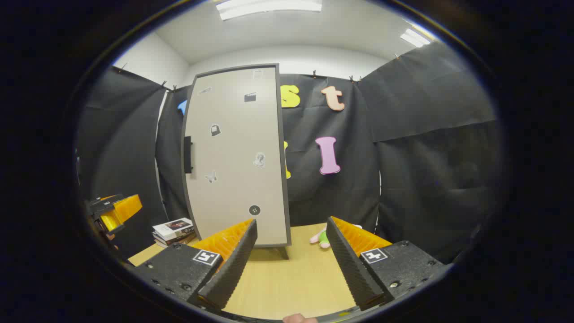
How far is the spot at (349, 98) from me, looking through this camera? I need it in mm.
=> about 1051 mm
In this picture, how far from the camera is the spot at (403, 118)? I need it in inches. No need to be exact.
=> about 28 in
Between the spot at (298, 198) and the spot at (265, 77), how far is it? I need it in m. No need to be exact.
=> about 0.90 m
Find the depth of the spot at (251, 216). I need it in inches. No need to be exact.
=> about 19 in
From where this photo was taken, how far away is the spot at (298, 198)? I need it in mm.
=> about 1040 mm
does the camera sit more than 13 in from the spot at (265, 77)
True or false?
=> true
